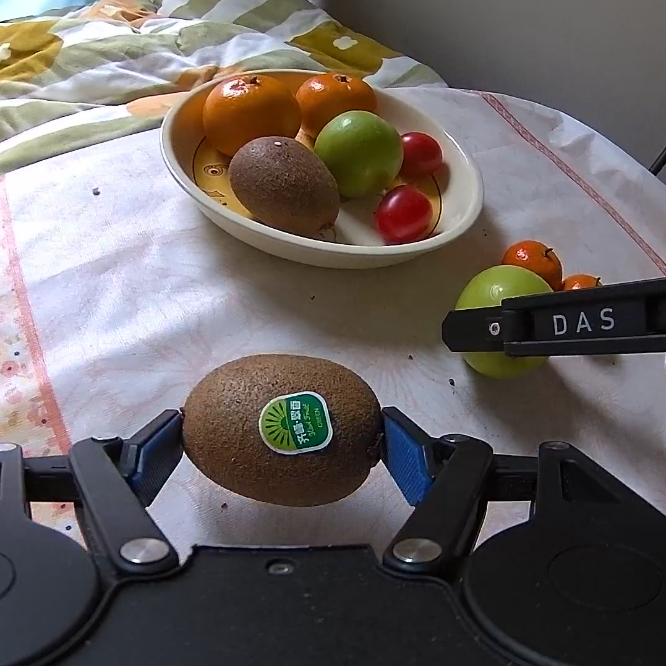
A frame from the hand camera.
The depth at the brown kiwi near (221,430) is 0.128 metres.
The real-world width of the brown kiwi near (221,430) is close to 0.058 metres.
The photo places the green apple near (358,145) at a depth of 0.247 metres.
